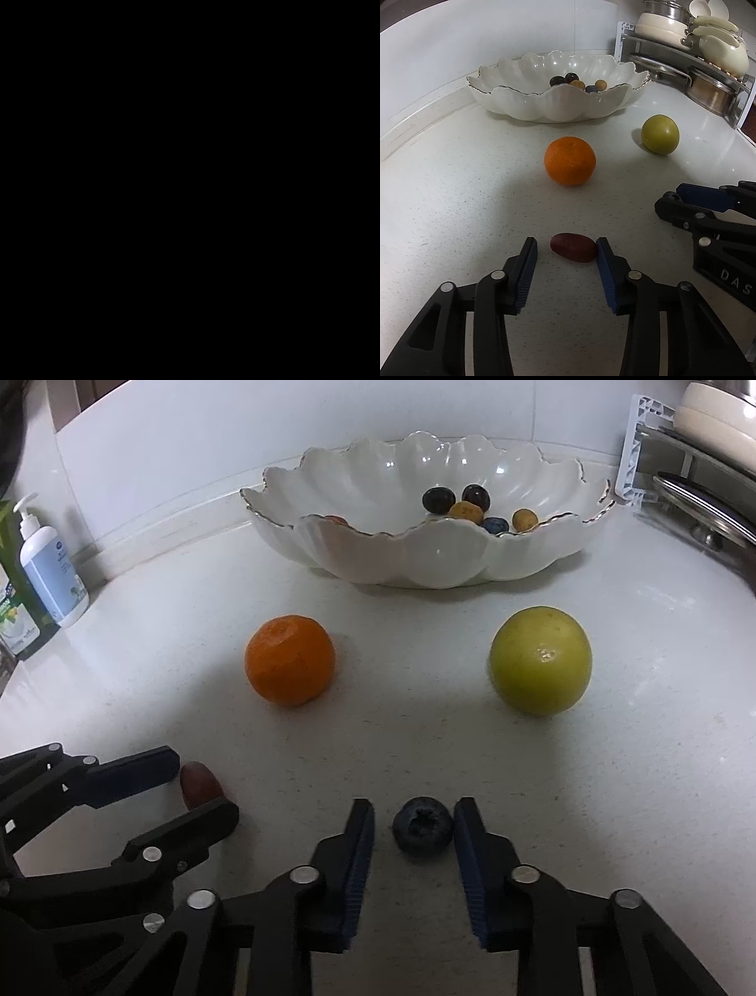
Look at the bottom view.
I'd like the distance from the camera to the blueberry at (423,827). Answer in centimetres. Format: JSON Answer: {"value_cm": 11.4}
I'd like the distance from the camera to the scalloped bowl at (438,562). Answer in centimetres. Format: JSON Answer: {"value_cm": 16.7}
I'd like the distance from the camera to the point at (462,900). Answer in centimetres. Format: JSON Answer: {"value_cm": 10.6}
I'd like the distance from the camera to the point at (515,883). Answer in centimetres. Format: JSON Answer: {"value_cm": 6.8}
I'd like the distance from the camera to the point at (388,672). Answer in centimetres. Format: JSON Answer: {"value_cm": 18.1}
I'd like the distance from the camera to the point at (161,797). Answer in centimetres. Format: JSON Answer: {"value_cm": 14.9}
